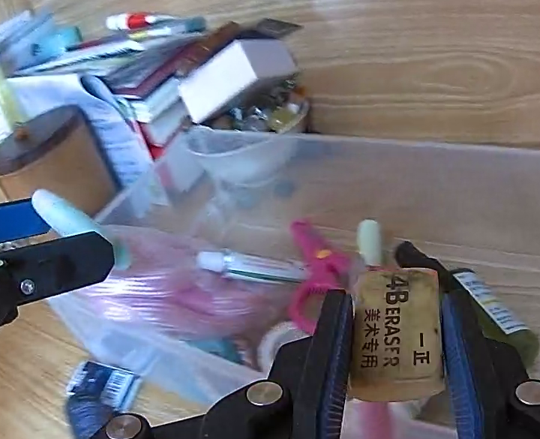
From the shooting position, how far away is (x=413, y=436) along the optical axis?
131 mm

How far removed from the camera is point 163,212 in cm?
31.5

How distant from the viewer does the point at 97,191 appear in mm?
360

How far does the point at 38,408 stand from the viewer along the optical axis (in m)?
0.27

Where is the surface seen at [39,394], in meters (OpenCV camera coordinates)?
(-0.168, 0.120, 0.281)

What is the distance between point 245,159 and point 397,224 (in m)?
0.12

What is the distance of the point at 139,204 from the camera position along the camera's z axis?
0.29 m

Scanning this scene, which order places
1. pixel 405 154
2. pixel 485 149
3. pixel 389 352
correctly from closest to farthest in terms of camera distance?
pixel 389 352
pixel 485 149
pixel 405 154

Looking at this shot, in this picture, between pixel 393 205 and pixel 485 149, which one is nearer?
pixel 485 149

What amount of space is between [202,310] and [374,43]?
9.86 inches

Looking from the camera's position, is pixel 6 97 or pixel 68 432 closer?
pixel 68 432

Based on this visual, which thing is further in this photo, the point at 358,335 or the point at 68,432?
the point at 68,432

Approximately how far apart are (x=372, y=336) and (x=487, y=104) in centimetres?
28.9

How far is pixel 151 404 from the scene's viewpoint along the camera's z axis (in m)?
0.25

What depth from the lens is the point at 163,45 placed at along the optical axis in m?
0.34

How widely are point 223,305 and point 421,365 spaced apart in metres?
0.14

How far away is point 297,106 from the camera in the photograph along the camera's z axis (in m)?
0.35

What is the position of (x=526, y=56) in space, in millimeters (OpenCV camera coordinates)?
(186, -122, 290)

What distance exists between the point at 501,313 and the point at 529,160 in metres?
0.09

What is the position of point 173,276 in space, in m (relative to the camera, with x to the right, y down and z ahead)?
(-0.045, 0.026, 0.208)

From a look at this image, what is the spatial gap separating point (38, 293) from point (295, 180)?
0.20m

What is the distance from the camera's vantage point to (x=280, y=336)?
0.23 meters

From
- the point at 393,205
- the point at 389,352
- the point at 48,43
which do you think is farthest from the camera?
the point at 48,43
